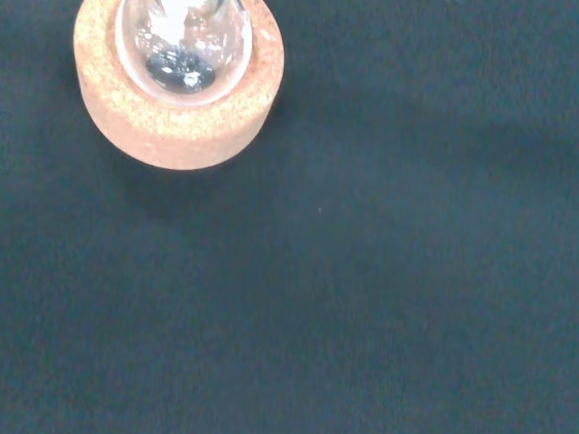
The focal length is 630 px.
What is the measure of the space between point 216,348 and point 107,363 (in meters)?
0.040

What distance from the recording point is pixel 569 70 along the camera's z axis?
1.042 ft

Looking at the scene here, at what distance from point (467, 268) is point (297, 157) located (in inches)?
3.43

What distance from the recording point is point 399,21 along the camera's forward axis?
0.303 m

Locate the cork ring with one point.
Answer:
(179,75)

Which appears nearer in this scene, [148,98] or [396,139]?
[148,98]

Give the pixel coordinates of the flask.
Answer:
[185, 39]

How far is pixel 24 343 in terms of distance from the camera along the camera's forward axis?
22.4 centimetres

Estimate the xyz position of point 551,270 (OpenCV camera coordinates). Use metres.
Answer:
(0.116, 0.024, 0.283)

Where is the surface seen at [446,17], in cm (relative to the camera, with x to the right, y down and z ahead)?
(7.6, -9.7, 31.0)

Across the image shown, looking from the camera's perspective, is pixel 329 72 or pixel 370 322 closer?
pixel 370 322

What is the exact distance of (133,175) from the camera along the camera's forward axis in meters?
0.251

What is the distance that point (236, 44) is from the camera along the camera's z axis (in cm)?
23.7

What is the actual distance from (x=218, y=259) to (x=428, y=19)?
15.8cm

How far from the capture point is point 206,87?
237 millimetres

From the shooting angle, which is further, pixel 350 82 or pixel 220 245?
pixel 350 82

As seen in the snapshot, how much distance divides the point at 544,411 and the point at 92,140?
21.4cm

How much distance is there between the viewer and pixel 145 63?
232mm

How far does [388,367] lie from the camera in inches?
9.93
